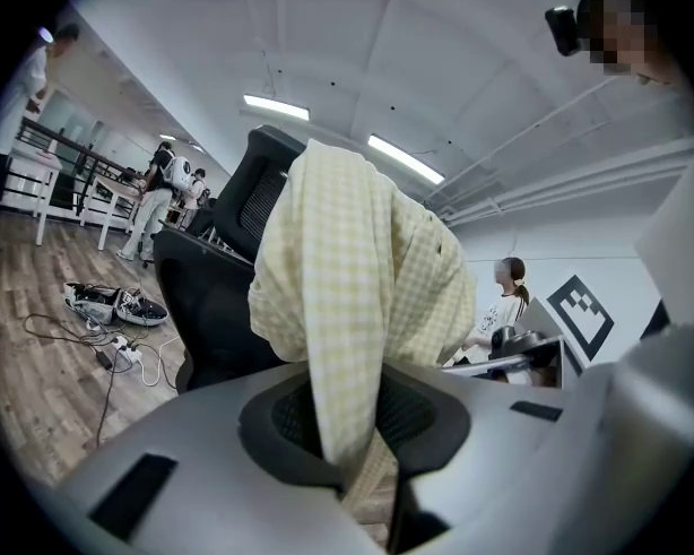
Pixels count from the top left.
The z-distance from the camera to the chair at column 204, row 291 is 0.21 m.
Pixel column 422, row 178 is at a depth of 2.98 m.
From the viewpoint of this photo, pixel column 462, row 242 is 2.99 m away.
